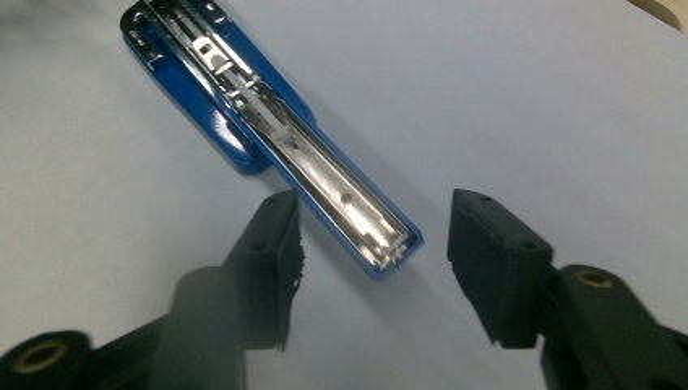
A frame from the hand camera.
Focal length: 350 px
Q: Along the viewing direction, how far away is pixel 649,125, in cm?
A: ~18.1 centimeters.
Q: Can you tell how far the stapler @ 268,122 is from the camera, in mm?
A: ~153 millimeters.
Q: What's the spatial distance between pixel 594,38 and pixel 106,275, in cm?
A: ~29.0 centimeters.
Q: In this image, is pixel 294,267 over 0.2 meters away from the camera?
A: No.
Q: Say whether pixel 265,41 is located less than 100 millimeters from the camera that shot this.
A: No.
